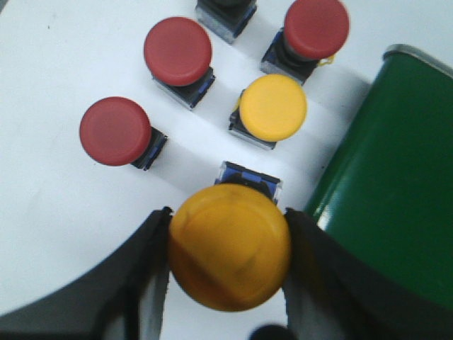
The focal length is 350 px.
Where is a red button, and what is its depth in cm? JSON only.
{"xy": [178, 49], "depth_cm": 19.5}
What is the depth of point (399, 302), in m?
0.063
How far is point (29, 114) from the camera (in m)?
0.263
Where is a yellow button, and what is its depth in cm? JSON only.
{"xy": [230, 242], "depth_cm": 10.1}
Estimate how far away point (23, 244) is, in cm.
25.9
